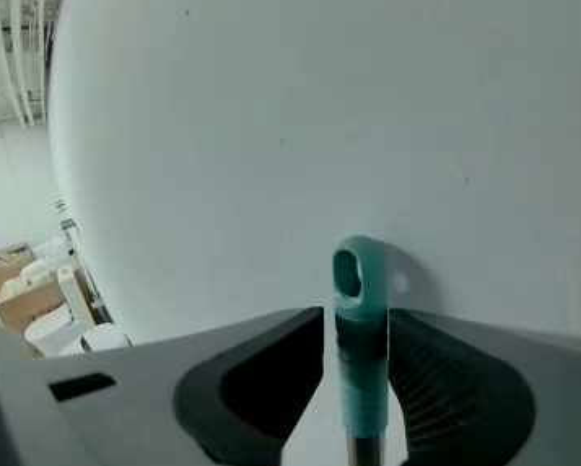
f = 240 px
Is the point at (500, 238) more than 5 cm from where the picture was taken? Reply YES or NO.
YES

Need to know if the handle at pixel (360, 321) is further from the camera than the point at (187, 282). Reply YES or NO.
NO

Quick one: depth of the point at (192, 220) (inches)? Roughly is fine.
8

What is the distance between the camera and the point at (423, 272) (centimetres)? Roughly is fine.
9

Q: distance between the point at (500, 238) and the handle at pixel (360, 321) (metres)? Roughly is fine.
0.07

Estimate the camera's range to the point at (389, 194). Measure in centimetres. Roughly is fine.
9

